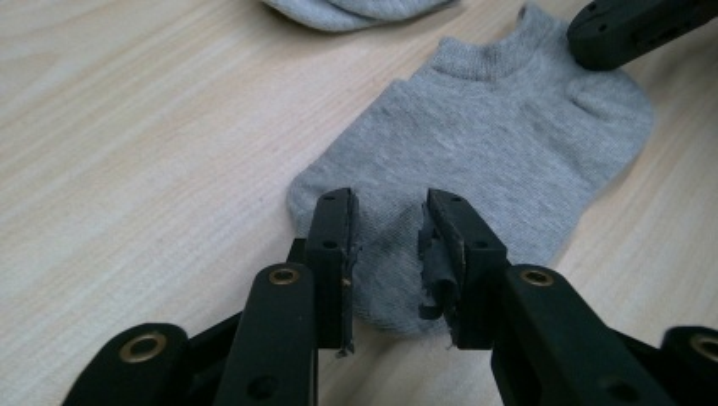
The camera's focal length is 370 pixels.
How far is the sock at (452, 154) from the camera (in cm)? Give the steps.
Real size ≈ 8.1 cm
Opposite edges: (388, 89), (551, 256)
Size in pixels = √((551 - 388)² + (256 - 89)²) = 233 px
Distance = focal length · real size / size in pixels = 370 · 8.1 / 233 = 12.9 cm
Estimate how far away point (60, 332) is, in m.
0.100
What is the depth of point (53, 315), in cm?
10.1
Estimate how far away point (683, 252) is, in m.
0.128
